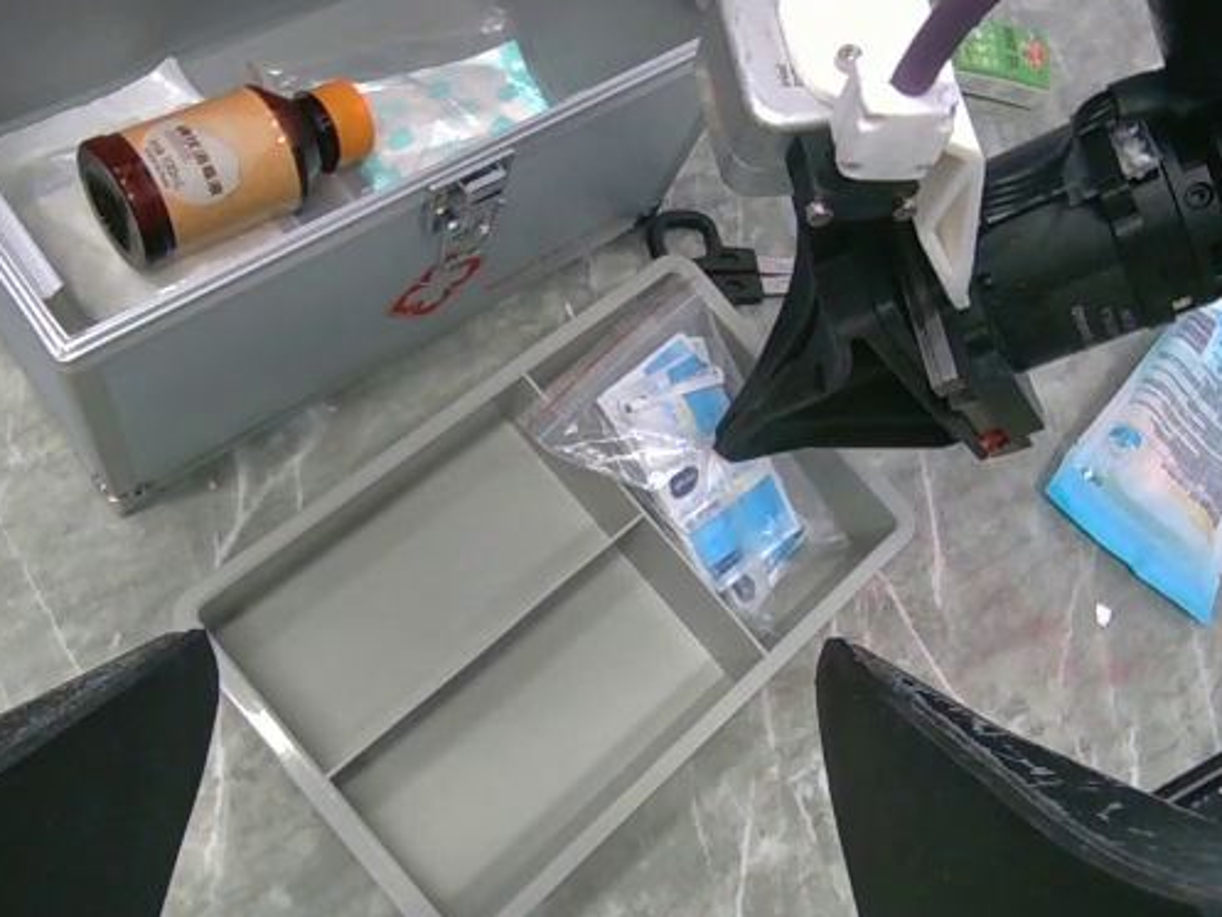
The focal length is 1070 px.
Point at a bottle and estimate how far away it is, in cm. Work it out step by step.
Position in the image: (215, 168)
Opposite edges: (97, 211), (372, 119)
Size in the image = sqrt((372 - 97)**2 + (211 - 119)**2) = 290 px
Real size ~ 10.3 cm
Distance = focal length * real size / size in the image = 1070 * 10.3 / 290 = 38.0 cm
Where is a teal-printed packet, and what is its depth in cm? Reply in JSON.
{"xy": [1169, 463], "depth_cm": 47.6}
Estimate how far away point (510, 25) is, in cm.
45.4
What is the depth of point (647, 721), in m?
0.388
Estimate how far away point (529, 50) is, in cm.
45.2
